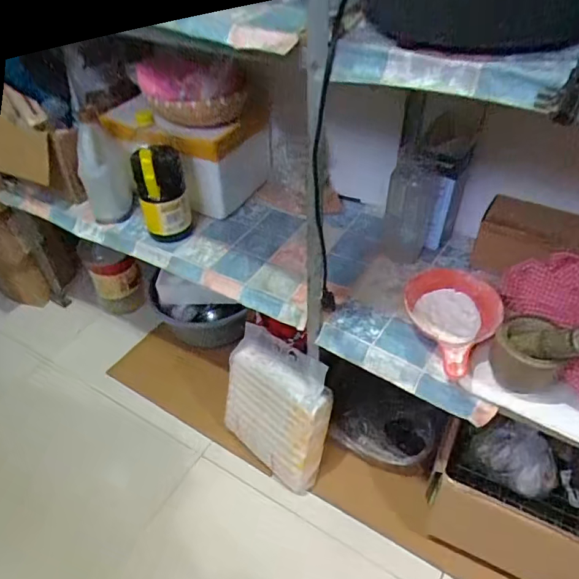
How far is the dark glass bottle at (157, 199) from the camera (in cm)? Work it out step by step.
Opposite edges: (152, 144), (173, 241)
Actual size ≈ 21.6 cm
Size in the image = √((173 - 152)² + (241 - 144)²) = 99 px
Focal length ≈ 470 px
Distance = focal length · actual size / size in the image = 470 · 21.6 / 99 = 102.5 cm
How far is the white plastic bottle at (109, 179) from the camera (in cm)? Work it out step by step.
Opposite edges: (95, 123), (111, 223)
Actual size ≈ 23.7 cm
Size in the image = √((111 - 95)² + (223 - 123)²) = 101 px
Distance = focal length · actual size / size in the image = 470 · 23.7 / 101 = 110.3 cm
